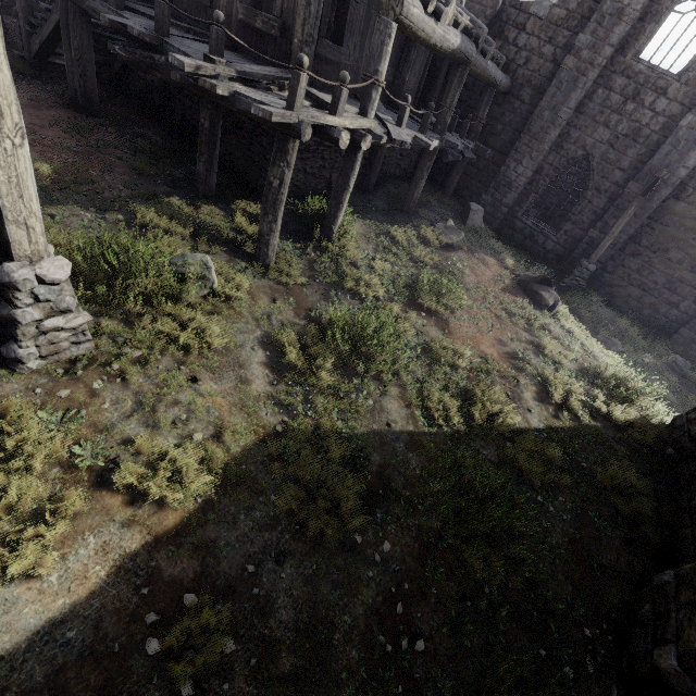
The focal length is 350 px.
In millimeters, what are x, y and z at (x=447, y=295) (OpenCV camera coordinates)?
(2527, -1339, 8836)

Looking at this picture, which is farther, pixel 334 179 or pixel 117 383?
pixel 334 179

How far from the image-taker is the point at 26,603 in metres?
2.64

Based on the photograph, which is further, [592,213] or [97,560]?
[592,213]

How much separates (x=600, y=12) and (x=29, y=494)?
19.8m

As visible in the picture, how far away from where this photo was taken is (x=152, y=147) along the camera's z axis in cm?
923

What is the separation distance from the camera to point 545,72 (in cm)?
1381

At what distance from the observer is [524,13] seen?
44.3 feet

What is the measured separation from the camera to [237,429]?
15.2ft

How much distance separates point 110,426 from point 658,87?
1913 cm

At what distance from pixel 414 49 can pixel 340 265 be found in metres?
7.70

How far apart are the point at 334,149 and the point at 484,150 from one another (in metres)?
7.17

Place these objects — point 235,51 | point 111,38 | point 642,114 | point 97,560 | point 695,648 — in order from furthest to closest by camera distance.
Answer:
1. point 642,114
2. point 111,38
3. point 235,51
4. point 695,648
5. point 97,560

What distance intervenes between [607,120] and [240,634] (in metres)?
18.9

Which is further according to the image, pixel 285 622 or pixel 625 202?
pixel 625 202

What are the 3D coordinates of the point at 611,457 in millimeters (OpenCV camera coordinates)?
(5095, 2111, 6723)

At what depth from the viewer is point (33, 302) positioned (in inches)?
138

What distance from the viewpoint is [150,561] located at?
3209 millimetres

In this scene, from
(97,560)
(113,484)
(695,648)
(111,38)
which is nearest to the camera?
(97,560)

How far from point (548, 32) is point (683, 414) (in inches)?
579

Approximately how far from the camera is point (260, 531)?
3.98 metres

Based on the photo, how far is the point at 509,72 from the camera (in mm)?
14398

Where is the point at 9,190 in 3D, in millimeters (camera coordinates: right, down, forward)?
(-2867, -1330, 2945)
